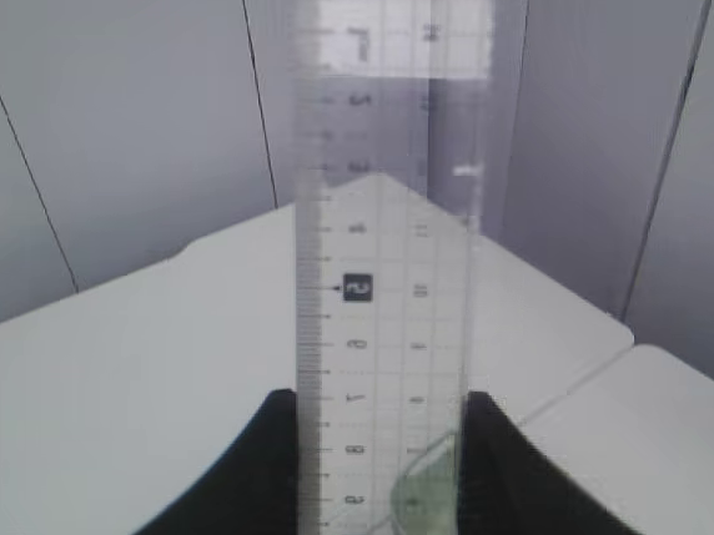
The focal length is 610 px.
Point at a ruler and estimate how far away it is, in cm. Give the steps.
Location: (385, 277)
Endpoints: (297, 295), (469, 295)
Size in pixels = 469 - 297 = 172 px
Physical size ≈ 3.1 cm
Depth = focal length × physical size / size in pixels = 610 × 3.1 / 172 = 11.0 cm
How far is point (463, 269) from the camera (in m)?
0.11
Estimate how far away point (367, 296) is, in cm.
11.1
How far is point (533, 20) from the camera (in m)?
1.08
